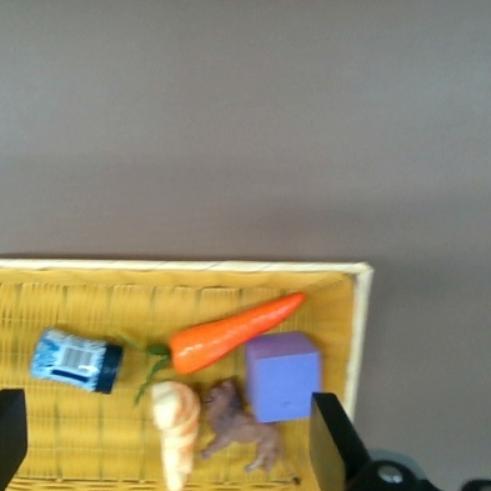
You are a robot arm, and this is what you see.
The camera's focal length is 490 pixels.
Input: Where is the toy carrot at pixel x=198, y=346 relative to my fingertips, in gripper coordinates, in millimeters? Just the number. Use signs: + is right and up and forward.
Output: 6, -87, 285
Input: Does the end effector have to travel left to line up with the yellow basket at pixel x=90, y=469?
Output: Yes.
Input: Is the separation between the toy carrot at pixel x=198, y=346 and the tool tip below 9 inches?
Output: No.
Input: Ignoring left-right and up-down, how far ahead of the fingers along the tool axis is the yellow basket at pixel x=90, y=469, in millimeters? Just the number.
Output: 320
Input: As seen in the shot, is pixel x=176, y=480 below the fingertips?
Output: Yes.
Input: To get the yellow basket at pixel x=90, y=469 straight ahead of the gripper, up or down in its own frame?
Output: down
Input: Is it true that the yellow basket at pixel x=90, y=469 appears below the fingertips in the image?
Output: Yes.
